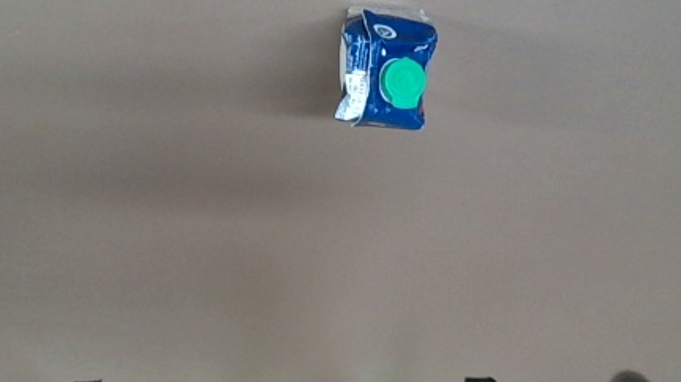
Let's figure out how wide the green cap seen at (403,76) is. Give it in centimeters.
The estimated width of the green cap seen at (403,76) is 3.2cm.
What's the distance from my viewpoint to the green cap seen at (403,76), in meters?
The green cap seen at (403,76) lies at roughly 0.425m from the camera.
